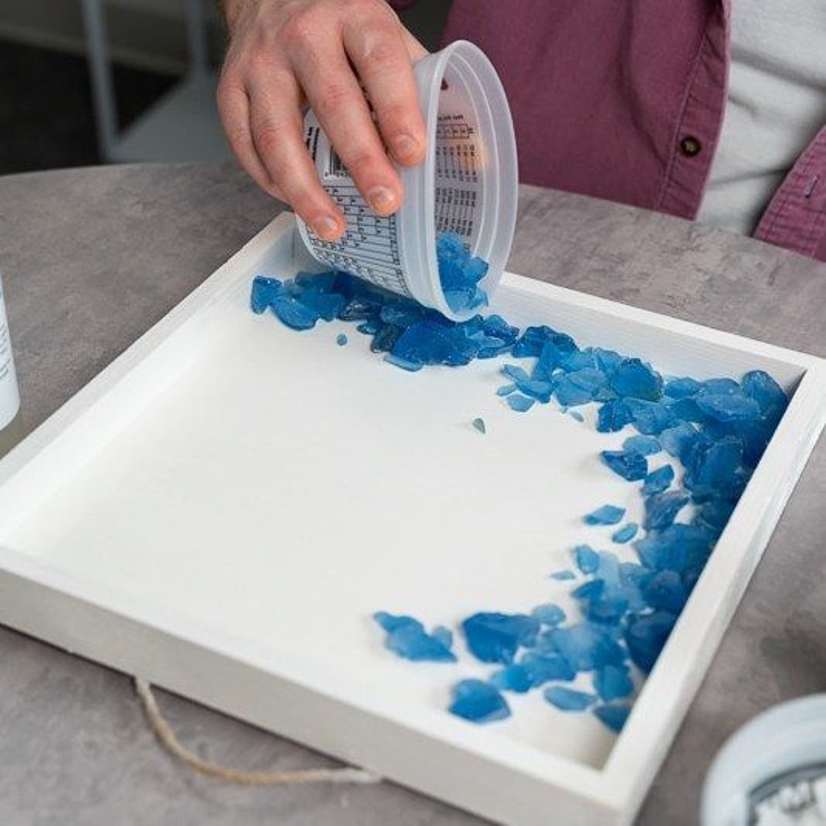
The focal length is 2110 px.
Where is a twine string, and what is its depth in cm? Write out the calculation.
Pixel: (234, 774)
Opposite edges: (147, 718), (377, 780)
Span in pixels = sqrt((377 - 147)^2 + (780 - 718)^2) = 238 px
Physical span: about 9.1 cm
Depth = focal length * physical span / span in pixels = 2110 * 9.1 / 238 = 80.7 cm
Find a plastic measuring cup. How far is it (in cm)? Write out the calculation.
Pixel: (431, 186)
Opposite edges: (378, 285), (493, 68)
Span in pixels = sqrt((493 - 378)^2 + (285 - 68)^2) = 246 px
Physical span: about 11.3 cm
Depth = focal length * physical span / span in pixels = 2110 * 11.3 / 246 = 96.9 cm
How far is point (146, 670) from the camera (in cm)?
81.9
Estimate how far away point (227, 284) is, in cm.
100.0
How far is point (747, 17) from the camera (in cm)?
113.5
